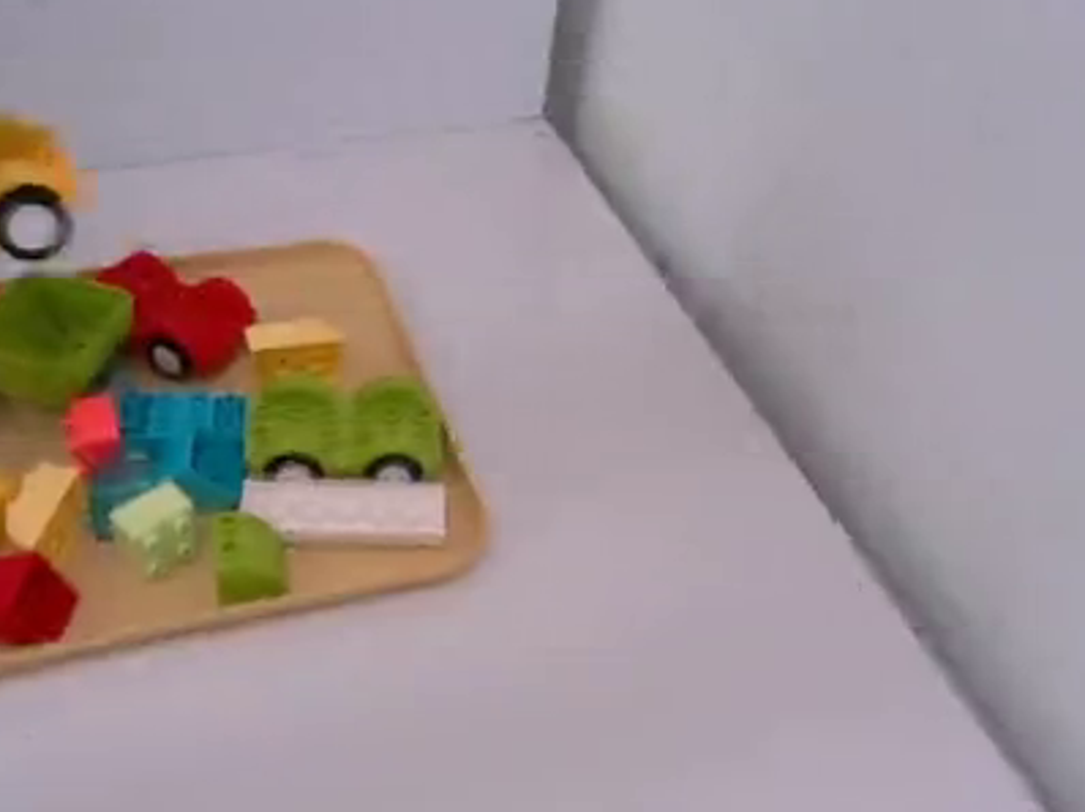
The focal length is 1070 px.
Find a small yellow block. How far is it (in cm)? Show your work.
Position in the image: (47, 510)
Edge pixels: (16, 495), (79, 522)
Span in pixels = √((79 − 16)² + (522 − 495)²) = 69 px
Physical span ≈ 2.9 cm
Distance = focal length × physical span / span in pixels = 1070 × 2.9 / 69 = 45.0 cm
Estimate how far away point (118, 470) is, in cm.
49.8
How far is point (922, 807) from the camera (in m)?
0.446
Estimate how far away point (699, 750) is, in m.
0.456
